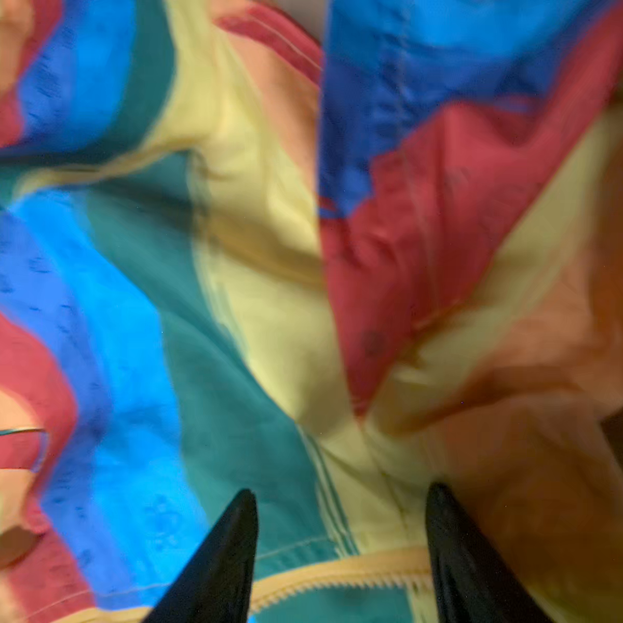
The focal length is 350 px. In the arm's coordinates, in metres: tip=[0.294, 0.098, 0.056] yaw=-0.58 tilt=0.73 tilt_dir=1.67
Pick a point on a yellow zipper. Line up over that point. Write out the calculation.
Yellow zipper: at (398, 567)
Where the gripper would land: (351, 491)
Error right in the picture ≈ 0.013 m
Error up in the picture ≈ -0.020 m
Picture right, in the arm's axes = (cos(yaw), sin(yaw)) = (cos(-0.58), sin(-0.58)) = (0.836, -0.548)
Picture up, in the arm's axes = (-sin(yaw), cos(yaw)) = (0.548, 0.836)
Move = error right × picture right + error up × picture up = 0.013 × (0.836, -0.548) + (-0.020) × (0.548, 0.836) = (0.000, -0.024) m
Goal = tip + move = (0.294, 0.098) + (0.000, -0.024) = (0.294, 0.074) m
Length of the move = √(0.000² + (-0.024)²) = 0.024 m
Lined up already (within 0.02 m)? 0.024 ≥ 0.02, so no
